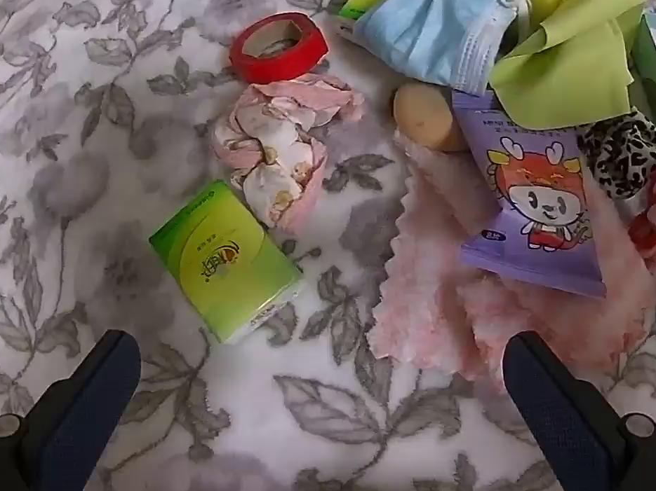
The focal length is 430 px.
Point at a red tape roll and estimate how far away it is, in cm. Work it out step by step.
Pixel: (295, 28)
Edges: (236, 69), (319, 28)
Size in the image = sqrt((319 - 236)**2 + (69 - 28)**2) = 93 px
Real size ~ 5.0 cm
Distance = focal length * real size / size in the image = 430 * 5.0 / 93 = 23.1 cm
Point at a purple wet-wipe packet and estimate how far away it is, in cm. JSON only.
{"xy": [540, 237], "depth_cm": 14.3}
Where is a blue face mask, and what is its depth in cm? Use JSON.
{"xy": [439, 31], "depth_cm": 18.6}
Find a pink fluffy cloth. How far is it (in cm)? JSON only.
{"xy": [451, 316], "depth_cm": 18.3}
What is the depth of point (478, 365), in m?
0.178
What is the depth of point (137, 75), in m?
0.260
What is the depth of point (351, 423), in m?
0.177
